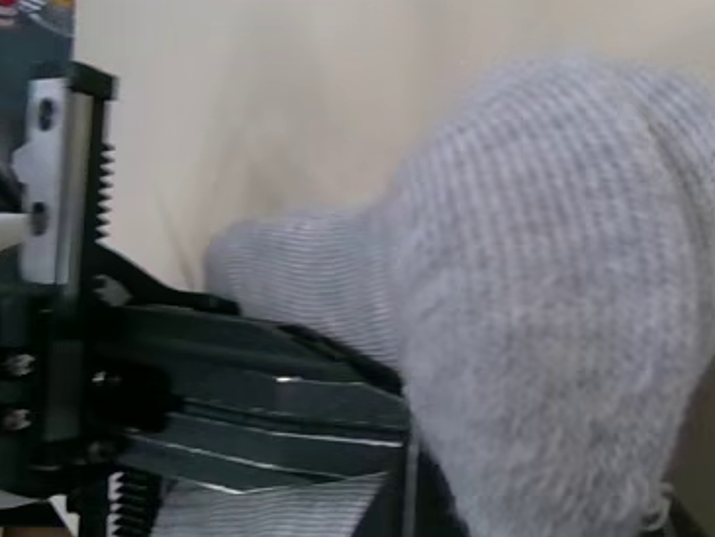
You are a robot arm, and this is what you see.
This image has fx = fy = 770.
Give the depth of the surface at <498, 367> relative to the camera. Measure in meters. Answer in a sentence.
Measured from the camera, the surface at <498, 367> is 0.059 m away.
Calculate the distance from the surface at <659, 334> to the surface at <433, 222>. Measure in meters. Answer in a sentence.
Between the surface at <659, 334> and the surface at <433, 222>, the distance is 0.021 m.
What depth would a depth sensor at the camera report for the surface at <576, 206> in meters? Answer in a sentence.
The surface at <576, 206> sits 0.061 m from the camera.
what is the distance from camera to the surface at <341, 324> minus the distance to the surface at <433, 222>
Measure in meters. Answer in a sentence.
The distance from the camera to the surface at <341, 324> exceeds that to the surface at <433, 222> by 0.067 m.
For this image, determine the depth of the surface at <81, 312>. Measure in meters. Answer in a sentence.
The camera is separated from the surface at <81, 312> by 0.147 m.
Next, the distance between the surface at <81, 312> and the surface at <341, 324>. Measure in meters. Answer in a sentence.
Measured point to point, the surface at <81, 312> and the surface at <341, 324> are 0.050 m apart.
